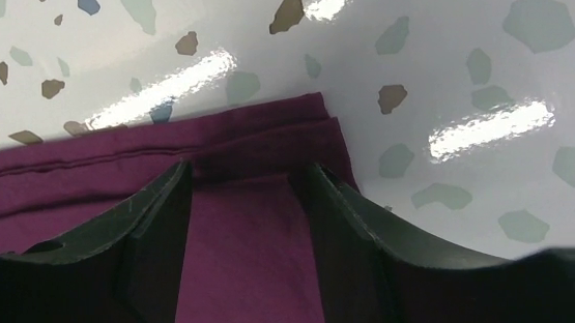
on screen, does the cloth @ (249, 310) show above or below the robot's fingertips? Below.
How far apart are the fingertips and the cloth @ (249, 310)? About 71 mm.
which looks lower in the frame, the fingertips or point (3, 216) Point (3, 216).
